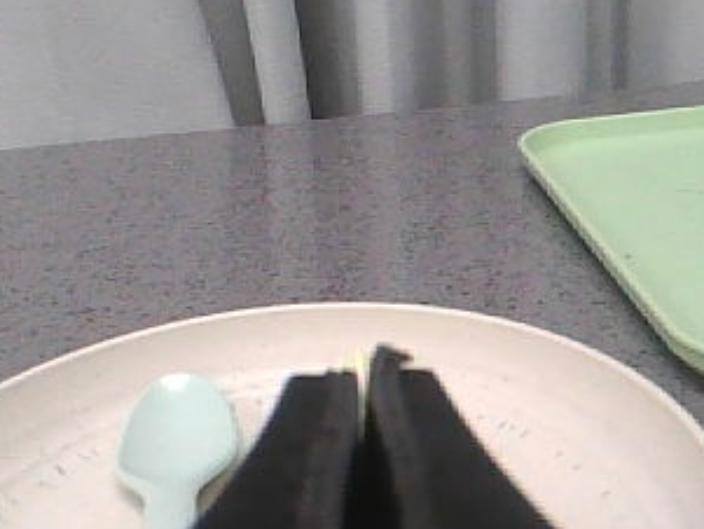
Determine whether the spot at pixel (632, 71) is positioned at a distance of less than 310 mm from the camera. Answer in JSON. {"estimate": false}
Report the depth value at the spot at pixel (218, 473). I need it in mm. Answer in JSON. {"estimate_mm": 302}
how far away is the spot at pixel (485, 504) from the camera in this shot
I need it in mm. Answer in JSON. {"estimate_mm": 92}
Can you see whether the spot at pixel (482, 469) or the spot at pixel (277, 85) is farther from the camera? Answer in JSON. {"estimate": "spot at pixel (277, 85)"}
